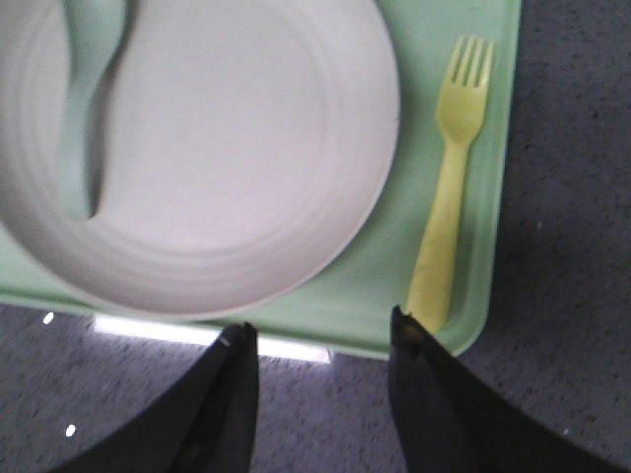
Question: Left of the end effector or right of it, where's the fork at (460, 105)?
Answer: right

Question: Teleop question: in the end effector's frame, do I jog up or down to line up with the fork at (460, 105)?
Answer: up

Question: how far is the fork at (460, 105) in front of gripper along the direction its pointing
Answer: 17.1 cm

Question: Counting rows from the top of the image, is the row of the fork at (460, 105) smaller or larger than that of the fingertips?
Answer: smaller

